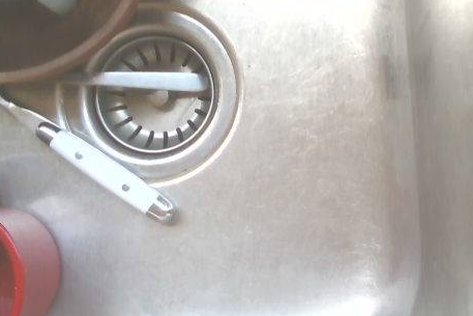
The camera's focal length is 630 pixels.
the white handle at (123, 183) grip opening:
1.6 centimetres.
